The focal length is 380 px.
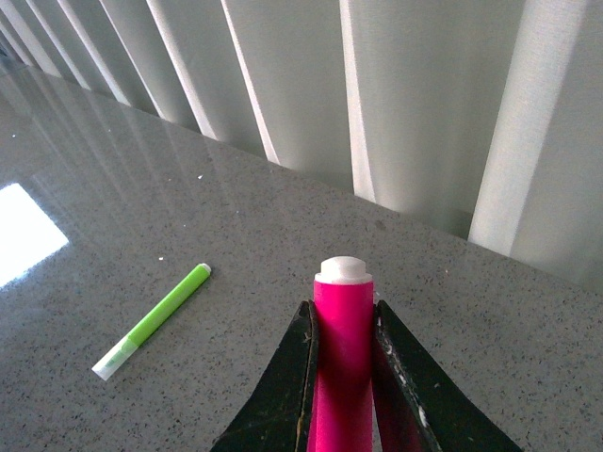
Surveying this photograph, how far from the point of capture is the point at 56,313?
0.398 meters

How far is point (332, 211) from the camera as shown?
429 mm

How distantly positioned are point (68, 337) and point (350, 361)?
14.98 inches

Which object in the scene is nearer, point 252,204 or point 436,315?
point 436,315

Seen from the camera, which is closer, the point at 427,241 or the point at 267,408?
the point at 267,408

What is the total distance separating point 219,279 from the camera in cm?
38.6

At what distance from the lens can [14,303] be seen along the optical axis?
0.422m

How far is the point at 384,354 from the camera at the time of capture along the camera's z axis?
0.253 feet

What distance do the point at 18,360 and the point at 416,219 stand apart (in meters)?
0.431

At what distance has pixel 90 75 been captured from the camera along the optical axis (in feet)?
2.849

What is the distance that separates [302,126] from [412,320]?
0.828 feet

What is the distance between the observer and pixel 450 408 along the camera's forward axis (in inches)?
2.46

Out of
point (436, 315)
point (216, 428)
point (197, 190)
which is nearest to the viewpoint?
point (216, 428)

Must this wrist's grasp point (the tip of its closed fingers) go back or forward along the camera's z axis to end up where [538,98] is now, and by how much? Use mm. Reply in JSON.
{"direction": "forward", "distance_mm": 125}

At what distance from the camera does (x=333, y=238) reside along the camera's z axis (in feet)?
1.306

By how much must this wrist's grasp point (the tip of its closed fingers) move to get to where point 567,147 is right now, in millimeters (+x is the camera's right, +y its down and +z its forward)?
(167, -77, 144)

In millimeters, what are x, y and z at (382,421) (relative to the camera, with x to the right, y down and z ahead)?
(16, 38, 74)

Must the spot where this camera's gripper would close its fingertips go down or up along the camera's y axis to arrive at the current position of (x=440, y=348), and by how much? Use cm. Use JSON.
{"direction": "down", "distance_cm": 7.0}

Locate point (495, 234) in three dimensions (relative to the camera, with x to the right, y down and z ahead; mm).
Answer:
(173, 4, 335)

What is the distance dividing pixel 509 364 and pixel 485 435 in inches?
10.19

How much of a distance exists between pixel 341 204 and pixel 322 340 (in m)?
0.351

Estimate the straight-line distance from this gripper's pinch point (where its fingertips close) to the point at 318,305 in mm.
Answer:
11

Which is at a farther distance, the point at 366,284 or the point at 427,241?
the point at 427,241

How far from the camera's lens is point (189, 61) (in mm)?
500

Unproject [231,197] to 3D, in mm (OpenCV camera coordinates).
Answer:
(-91, -43, 484)

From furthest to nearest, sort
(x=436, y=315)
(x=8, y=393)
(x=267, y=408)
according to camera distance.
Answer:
(x=8, y=393)
(x=436, y=315)
(x=267, y=408)

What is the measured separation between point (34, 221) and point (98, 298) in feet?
0.779
